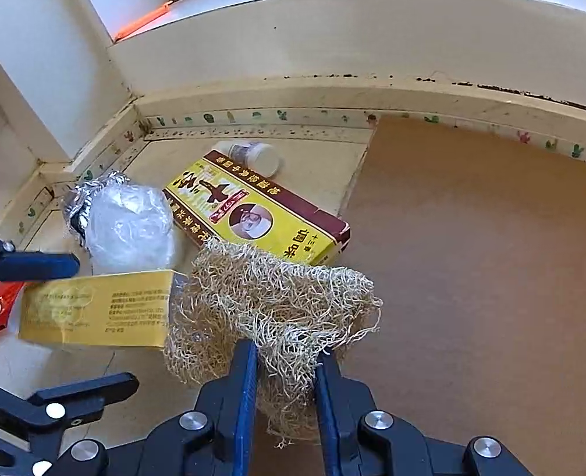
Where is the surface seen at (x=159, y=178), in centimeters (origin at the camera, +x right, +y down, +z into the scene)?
(-11.2, -5.2, 29.1)

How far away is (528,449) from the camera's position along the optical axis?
11.2 centimetres

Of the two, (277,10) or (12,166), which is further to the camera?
(12,166)

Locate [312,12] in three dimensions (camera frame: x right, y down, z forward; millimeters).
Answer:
(15, -158, 218)

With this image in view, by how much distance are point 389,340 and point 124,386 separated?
5.00 inches

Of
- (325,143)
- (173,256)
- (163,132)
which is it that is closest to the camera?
(173,256)

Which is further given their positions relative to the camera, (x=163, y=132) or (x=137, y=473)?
(x=163, y=132)

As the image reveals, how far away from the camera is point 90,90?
29.8 cm

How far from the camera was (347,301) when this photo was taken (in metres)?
0.118

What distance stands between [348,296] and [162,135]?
293mm

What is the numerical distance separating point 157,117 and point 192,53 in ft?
0.291

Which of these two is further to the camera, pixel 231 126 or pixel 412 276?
pixel 231 126

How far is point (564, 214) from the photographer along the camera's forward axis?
0.570 ft

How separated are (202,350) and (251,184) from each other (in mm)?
112

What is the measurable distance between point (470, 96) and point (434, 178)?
71 mm

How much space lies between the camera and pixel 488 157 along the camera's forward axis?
0.693 feet

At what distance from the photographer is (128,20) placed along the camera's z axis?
0.299 meters

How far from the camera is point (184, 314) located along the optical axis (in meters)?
0.137

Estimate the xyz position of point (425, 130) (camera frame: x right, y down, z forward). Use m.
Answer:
(0.094, -0.077, 0.237)

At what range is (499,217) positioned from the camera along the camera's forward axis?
184 millimetres

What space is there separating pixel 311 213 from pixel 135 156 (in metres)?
0.231

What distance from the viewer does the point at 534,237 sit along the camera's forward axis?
0.171 metres

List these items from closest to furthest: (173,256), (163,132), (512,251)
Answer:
1. (512,251)
2. (173,256)
3. (163,132)
